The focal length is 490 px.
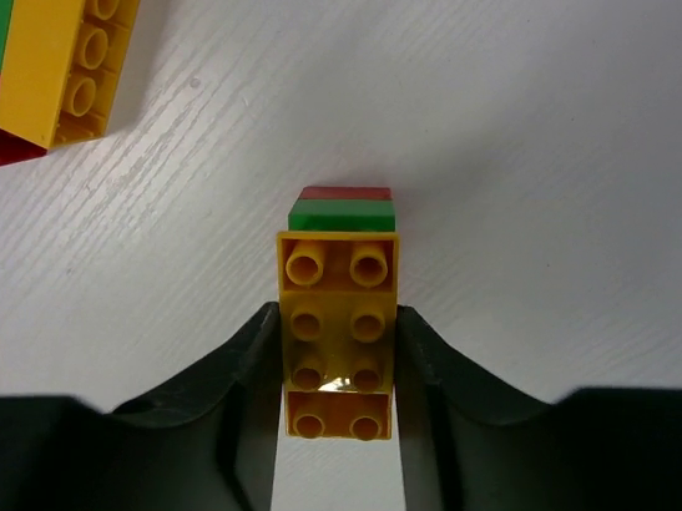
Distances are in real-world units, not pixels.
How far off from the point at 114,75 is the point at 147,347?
4.27 inches

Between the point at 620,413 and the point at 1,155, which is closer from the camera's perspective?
the point at 620,413

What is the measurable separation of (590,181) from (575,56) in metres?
0.043

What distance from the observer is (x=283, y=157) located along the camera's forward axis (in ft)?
0.578

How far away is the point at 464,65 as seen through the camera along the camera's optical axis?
0.162m

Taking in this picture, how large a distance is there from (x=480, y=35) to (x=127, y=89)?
0.123 meters

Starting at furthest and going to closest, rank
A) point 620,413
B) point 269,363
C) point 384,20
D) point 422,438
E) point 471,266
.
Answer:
point 471,266, point 384,20, point 269,363, point 422,438, point 620,413

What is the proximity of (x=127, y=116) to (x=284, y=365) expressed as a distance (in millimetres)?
108

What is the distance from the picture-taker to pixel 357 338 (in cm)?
13.0

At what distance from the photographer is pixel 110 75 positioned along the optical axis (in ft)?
0.543

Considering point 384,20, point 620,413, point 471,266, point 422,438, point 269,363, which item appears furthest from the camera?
point 471,266

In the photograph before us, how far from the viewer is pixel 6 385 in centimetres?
21.9

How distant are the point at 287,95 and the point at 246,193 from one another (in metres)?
0.039

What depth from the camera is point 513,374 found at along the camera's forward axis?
0.199 metres

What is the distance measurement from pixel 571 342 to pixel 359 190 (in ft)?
0.339

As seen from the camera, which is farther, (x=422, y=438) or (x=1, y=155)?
(x=1, y=155)

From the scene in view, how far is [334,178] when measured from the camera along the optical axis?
0.583 ft

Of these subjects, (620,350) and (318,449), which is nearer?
(620,350)

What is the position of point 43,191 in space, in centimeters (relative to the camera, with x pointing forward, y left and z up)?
(18.7, 11.5, 2.5)

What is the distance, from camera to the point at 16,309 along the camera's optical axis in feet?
0.674

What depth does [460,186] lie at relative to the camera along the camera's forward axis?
0.175m

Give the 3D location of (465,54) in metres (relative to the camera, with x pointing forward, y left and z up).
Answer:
(0.161, -0.041, 0.067)

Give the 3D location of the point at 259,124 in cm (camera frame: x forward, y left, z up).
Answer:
(17.3, 2.9, 4.7)
